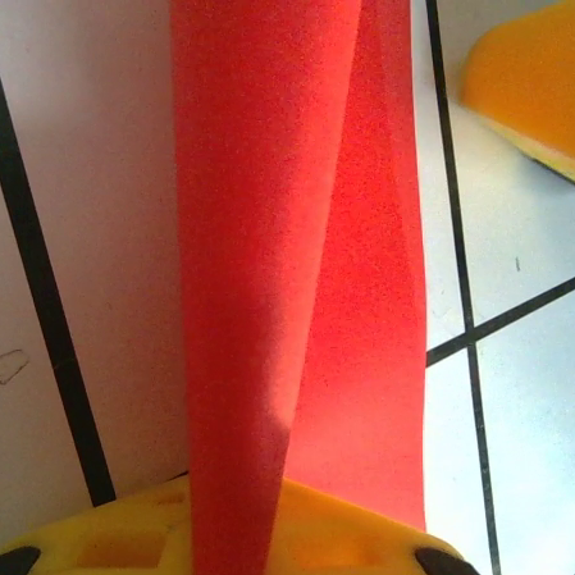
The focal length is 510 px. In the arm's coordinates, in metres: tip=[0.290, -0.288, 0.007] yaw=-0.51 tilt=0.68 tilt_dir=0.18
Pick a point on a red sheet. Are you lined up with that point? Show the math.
Red sheet: pixel (350, 310)
Going straight down, the gripper lands at: (220, 493)
Gap right in the image ≈ 0.029 m
Gap up in the image ≈ 0.034 m
Image right, in the arm's axes = (cos(yaw), sin(yaw)) = (cos(-0.51), sin(-0.51)) = (0.873, -0.488)
Image up, in the arm's axes = (-sin(yaw), cos(yaw)) = (0.488, 0.873)
Move = gap right × image right + gap up × image up = 0.029 × (0.873, -0.488) + 0.034 × (0.488, 0.873) = (0.042, 0.016) m
New position = tip + move = (0.290, -0.288) + (0.042, 0.016) = (0.332, -0.272) m
Length of the move = √(0.042² + 0.016²) = 0.045 m
Lined up (within 0.02 m)? 0.045 ≥ 0.02, so no
